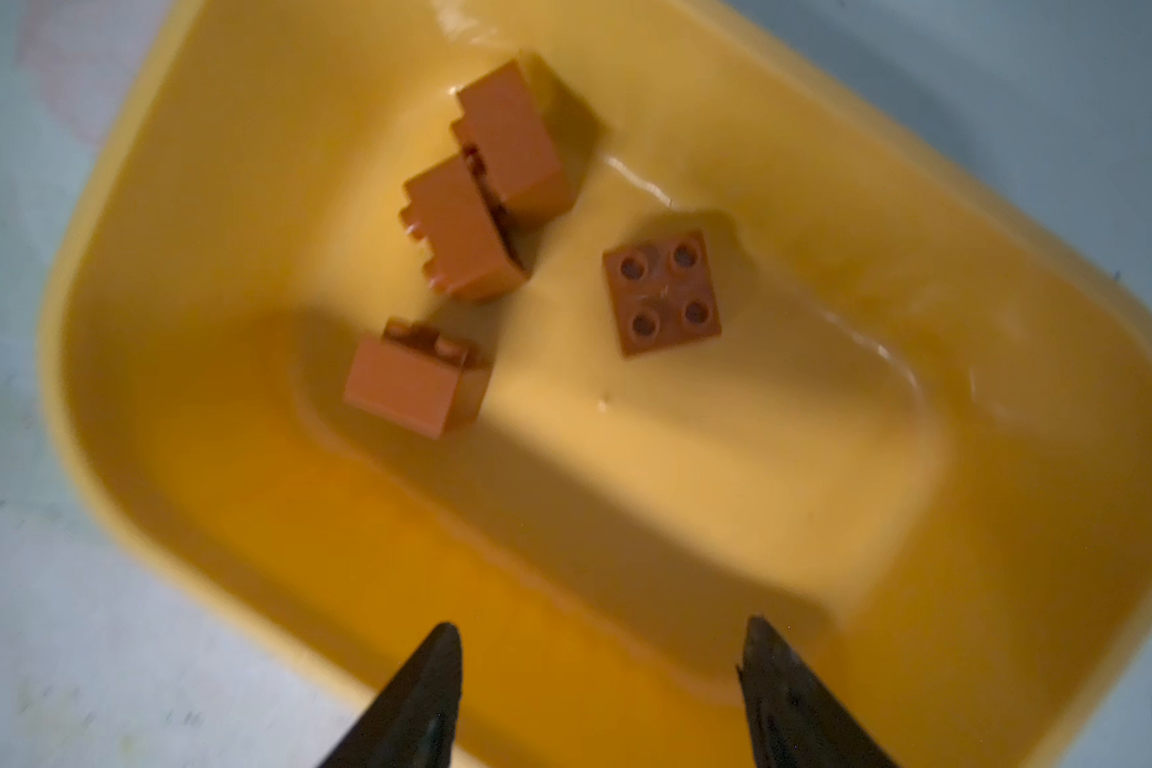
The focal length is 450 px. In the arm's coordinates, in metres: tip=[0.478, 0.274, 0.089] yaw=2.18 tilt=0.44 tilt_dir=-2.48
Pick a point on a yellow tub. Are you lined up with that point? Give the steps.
Yellow tub: at (912, 471)
Spot straight below the gripper: (595, 524)
Offset right in the image ≈ 0.114 m
Offset up in the image ≈ 0.020 m
Image right, in the arm's axes = (cos(yaw), sin(yaw)) = (cos(2.18), sin(2.18)) = (-0.572, 0.820)
Image up, in the arm's axes = (-sin(yaw), cos(yaw)) = (-0.820, -0.572)
Move = offset right × image right + offset up × image up = 0.114 × (-0.572, 0.820) + 0.020 × (-0.820, -0.572) = (-0.082, 0.082) m
Goal = tip + move = (0.478, 0.274) + (-0.082, 0.082) = (0.396, 0.356) m
Length of the move = √((-0.082)² + 0.082²) = 0.116 m
Lined up (within 0.02 m)? 0.116 ≥ 0.02, so no
